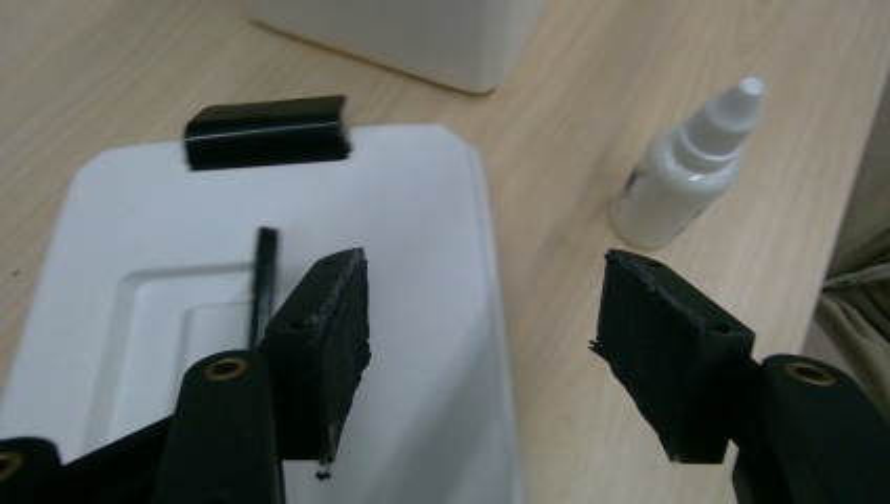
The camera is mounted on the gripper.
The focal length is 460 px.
1. Which of the black clip at (x=265, y=131) or the small white dropper bottle at (x=693, y=166) is the shorter distance from the camera?
The small white dropper bottle
2. I want to know how far the flat white lid at (x=210, y=284) is from the camera.
Approximately 6.9 inches
3. Quick question, how long is the black clip at (x=265, y=131)?
Approximately 2.6 inches
